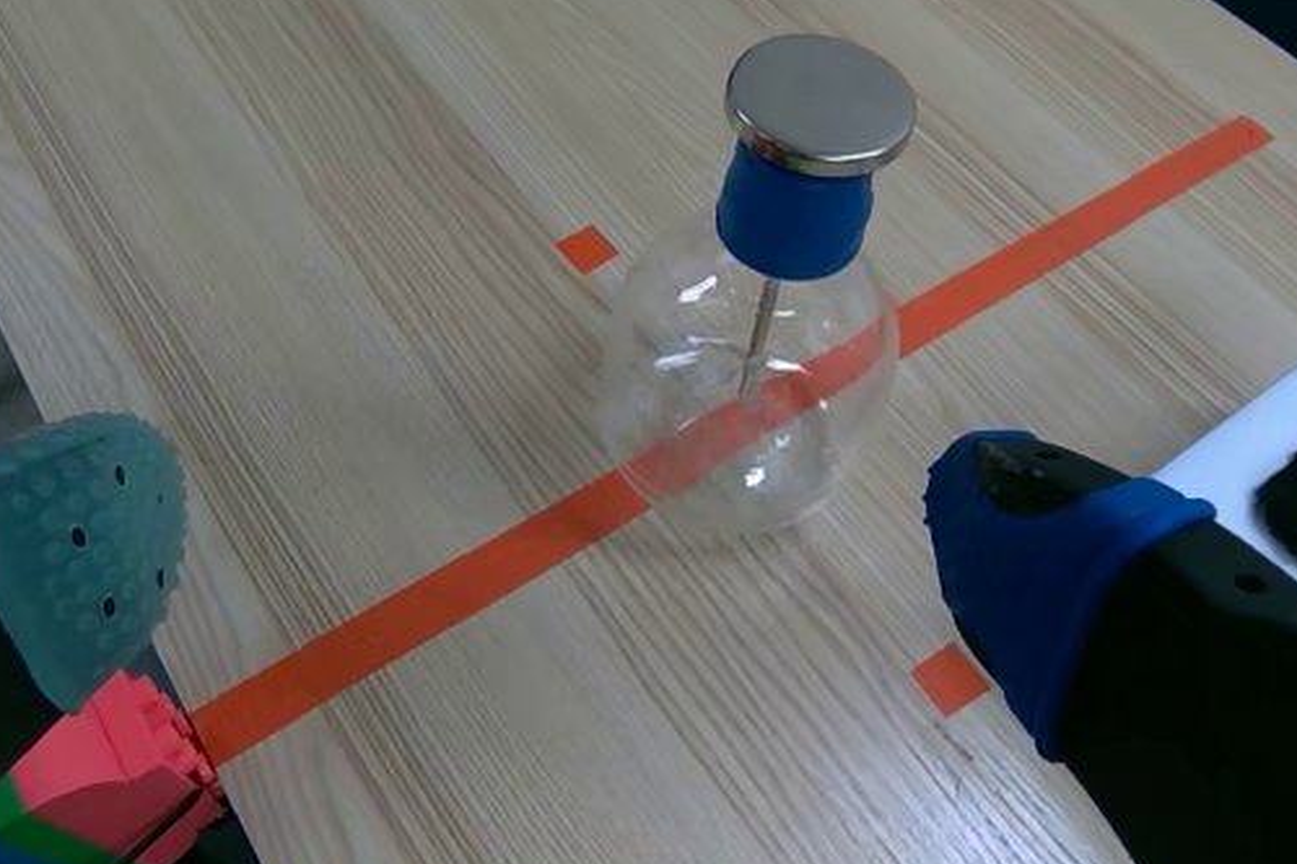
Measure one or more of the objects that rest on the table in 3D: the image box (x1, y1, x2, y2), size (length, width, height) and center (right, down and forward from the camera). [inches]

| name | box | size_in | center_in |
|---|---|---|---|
| clear glass bottle | [597, 34, 916, 532] | [3.1, 2.6, 6.1] | [1.2, -1.1, 11.8] |

